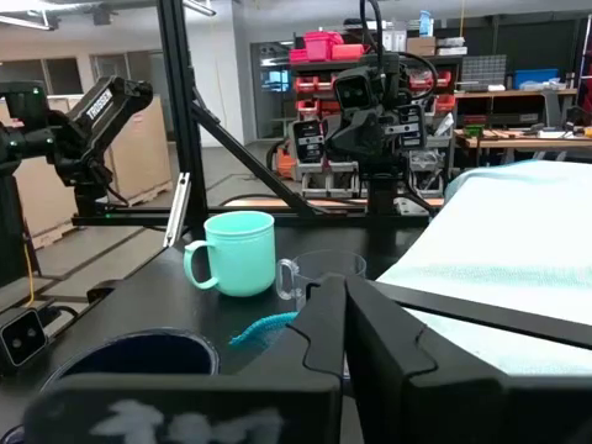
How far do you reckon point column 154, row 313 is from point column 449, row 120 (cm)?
212.8 cm
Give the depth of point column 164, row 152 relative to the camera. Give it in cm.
382.7 cm
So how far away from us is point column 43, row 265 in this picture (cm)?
270.9 cm
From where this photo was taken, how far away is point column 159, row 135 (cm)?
375.9 cm
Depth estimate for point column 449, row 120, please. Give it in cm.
221.3 cm
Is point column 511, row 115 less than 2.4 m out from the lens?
no
